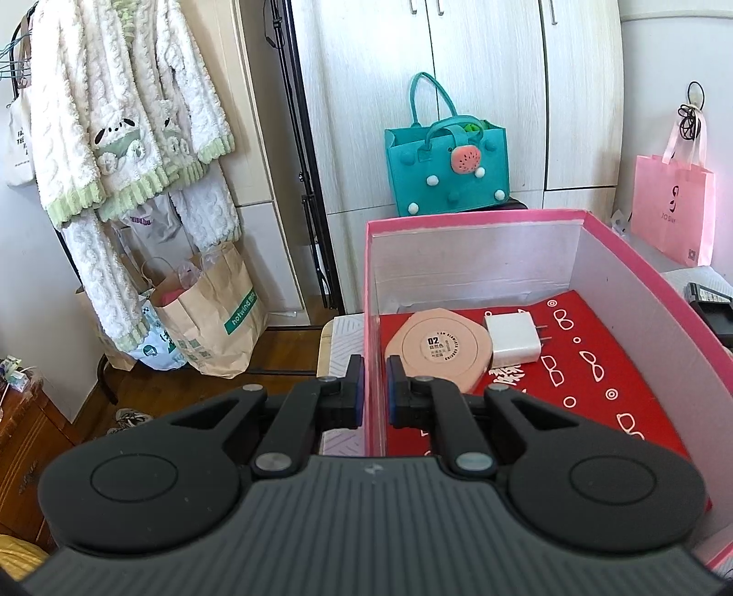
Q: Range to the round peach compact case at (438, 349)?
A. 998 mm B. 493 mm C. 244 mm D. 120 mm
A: C
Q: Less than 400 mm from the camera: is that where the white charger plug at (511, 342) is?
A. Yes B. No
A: A
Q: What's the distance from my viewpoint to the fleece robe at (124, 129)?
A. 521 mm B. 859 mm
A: A
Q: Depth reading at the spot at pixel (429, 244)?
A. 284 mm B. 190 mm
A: A
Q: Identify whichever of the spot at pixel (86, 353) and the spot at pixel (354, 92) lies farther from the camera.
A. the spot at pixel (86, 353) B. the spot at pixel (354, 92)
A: A
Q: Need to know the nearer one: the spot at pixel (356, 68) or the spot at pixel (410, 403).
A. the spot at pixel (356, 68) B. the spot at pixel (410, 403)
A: B
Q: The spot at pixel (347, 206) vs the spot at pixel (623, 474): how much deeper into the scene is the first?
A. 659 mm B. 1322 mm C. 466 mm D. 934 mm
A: D
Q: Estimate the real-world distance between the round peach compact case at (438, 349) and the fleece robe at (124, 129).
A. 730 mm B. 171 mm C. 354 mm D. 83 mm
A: A
